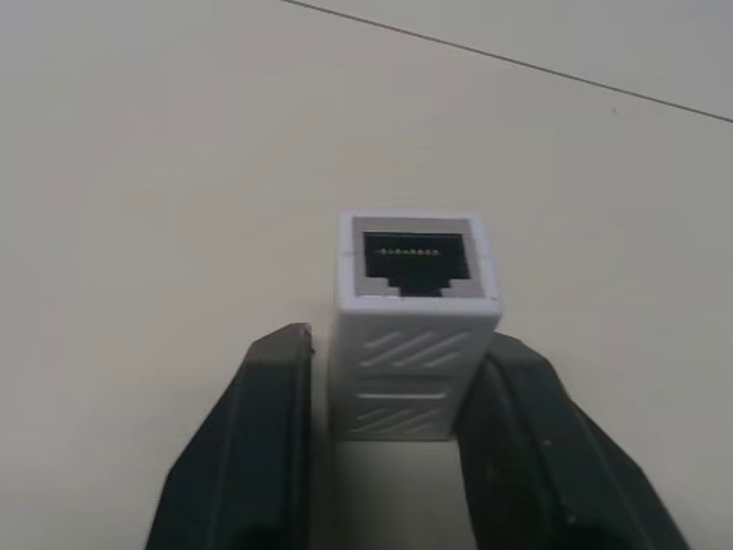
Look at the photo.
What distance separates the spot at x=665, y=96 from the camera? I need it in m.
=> Roughly 0.167 meters.
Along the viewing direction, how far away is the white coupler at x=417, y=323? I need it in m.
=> Around 0.075 meters.
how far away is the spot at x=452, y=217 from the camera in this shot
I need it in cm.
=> It's 8.1 centimeters away.
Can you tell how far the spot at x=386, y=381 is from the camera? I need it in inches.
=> It's about 3.3 inches away.
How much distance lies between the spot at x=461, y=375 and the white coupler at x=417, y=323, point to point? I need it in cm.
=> The distance is about 1.2 centimeters.
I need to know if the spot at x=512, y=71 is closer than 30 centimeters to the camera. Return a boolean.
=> True
